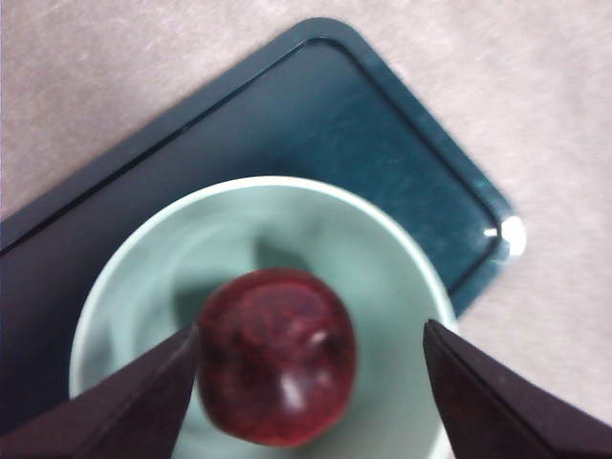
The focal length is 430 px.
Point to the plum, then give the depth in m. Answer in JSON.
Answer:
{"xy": [278, 357], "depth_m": 0.139}

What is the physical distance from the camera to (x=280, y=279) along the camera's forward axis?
15.6 centimetres

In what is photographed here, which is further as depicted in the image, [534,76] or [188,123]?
[534,76]

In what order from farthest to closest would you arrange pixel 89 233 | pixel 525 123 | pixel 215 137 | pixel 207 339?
pixel 525 123, pixel 215 137, pixel 89 233, pixel 207 339

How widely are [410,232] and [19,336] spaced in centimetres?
17.7

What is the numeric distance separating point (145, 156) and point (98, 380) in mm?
105

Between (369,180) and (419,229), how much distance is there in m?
0.035

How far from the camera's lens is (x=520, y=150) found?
0.806ft

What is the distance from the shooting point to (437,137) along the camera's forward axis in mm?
229

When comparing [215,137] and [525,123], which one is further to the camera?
[525,123]

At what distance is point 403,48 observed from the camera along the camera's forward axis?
0.244 meters

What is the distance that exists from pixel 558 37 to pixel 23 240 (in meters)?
0.312

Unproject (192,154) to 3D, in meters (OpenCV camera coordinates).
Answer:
(-0.057, -0.036, 0.204)

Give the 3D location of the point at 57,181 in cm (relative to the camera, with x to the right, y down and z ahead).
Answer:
(-11.2, -2.2, 19.2)

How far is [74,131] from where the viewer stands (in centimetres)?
19.9

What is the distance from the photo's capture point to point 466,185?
22.8 centimetres

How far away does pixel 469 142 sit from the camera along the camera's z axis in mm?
240

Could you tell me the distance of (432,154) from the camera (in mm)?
229
